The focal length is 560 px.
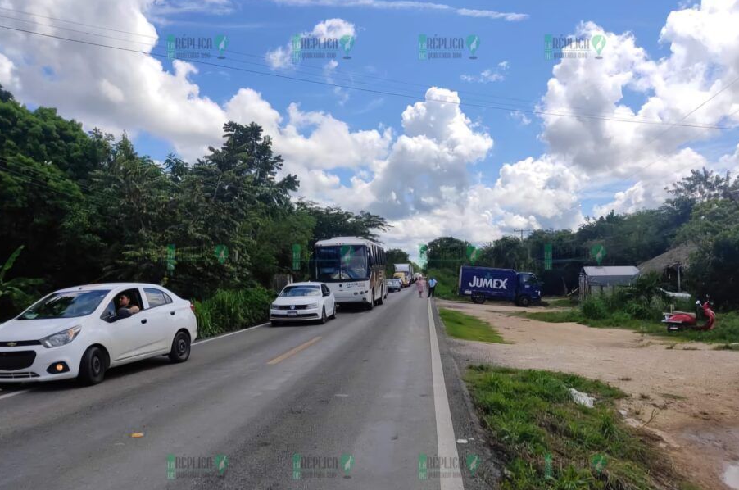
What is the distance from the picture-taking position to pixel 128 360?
9.62 m

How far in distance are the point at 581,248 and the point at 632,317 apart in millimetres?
30880

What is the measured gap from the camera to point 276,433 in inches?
239

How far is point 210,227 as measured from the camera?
799 inches

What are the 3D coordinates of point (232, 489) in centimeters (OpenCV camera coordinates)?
(-111, 198, 450)

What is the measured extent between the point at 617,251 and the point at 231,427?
48.8m

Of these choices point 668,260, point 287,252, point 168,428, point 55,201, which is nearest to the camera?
point 168,428

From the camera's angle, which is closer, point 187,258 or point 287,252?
point 187,258

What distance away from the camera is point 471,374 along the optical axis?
9580 millimetres

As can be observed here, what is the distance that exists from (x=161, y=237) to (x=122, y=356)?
1044cm

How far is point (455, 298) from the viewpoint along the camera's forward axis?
167 feet

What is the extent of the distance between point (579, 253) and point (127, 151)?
1681 inches

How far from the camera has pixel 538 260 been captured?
56748 millimetres

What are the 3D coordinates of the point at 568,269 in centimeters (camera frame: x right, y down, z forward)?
(1955, 247, 5400)

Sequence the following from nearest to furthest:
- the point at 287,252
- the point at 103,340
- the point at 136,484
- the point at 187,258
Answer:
the point at 136,484 < the point at 103,340 < the point at 187,258 < the point at 287,252

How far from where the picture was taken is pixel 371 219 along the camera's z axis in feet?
195

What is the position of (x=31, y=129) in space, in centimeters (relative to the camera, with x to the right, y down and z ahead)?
(-1522, -521, 2571)

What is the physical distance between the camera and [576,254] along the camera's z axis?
174 feet

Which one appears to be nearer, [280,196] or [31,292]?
[31,292]

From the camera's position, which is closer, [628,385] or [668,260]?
[628,385]

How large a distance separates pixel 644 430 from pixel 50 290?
26283 millimetres

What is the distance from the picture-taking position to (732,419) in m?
7.15

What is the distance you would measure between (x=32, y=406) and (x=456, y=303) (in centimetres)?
3639
